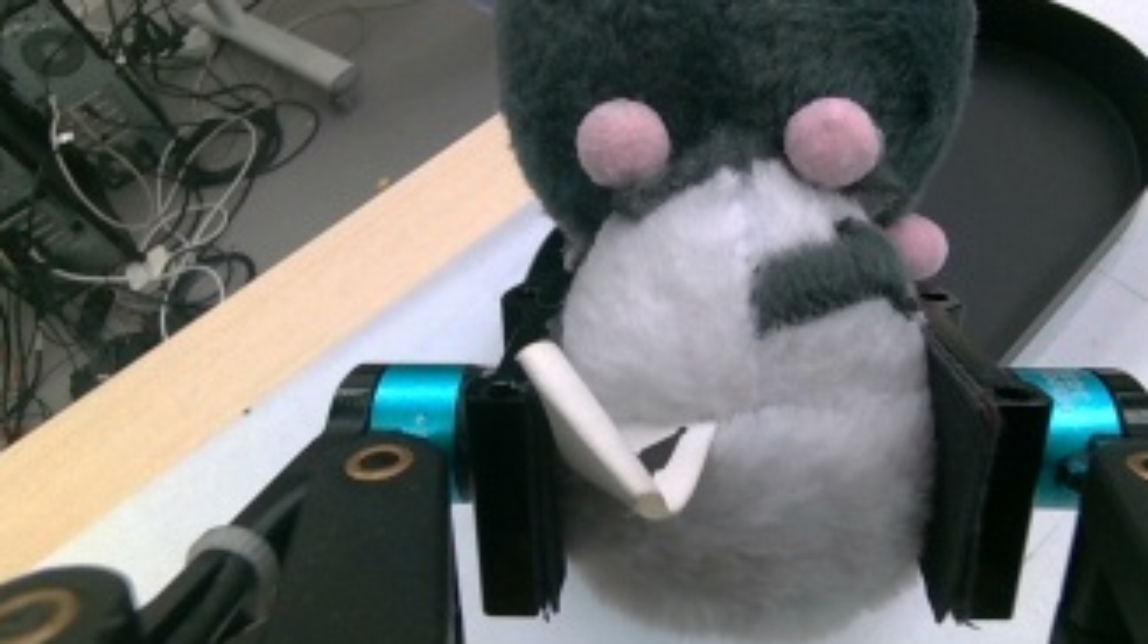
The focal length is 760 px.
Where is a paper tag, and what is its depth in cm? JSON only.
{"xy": [603, 446], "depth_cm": 7.6}
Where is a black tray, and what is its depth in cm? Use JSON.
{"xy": [1051, 166], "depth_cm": 31.9}
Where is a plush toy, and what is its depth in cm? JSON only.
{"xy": [736, 12], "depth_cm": 7.2}
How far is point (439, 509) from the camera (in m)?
0.063
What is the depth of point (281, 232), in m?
1.317
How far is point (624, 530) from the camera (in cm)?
8.4
